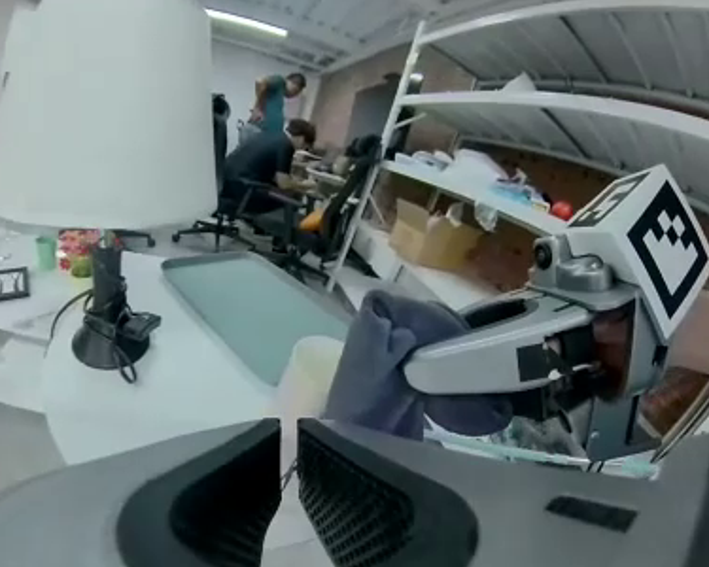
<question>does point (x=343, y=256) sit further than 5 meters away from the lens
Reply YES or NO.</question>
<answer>NO</answer>
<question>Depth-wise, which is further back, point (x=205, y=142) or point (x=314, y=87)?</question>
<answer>point (x=314, y=87)</answer>
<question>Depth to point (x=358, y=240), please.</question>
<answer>3.1 meters</answer>
